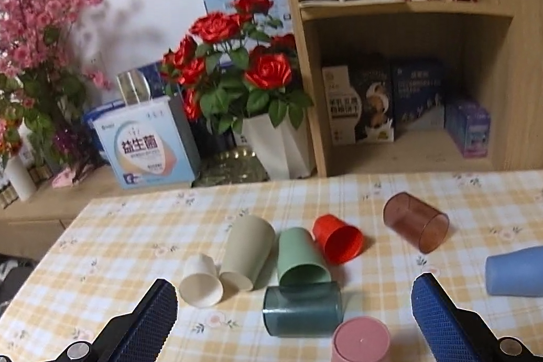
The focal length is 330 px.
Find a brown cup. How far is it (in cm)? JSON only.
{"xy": [416, 221], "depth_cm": 45.3}
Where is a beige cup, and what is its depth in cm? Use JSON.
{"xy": [247, 251], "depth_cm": 47.1}
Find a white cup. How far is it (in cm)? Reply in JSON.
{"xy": [201, 281], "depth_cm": 44.8}
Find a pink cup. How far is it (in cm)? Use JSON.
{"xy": [360, 361], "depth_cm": 25.1}
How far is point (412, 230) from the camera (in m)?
0.458
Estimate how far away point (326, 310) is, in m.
0.356
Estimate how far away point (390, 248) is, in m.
0.497
